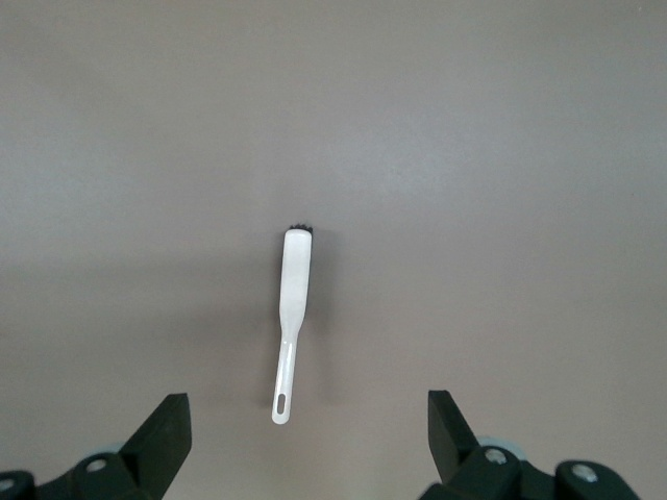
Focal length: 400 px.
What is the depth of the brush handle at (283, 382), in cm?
58.0
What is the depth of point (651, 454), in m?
0.663
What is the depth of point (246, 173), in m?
0.611
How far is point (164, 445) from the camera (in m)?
0.127
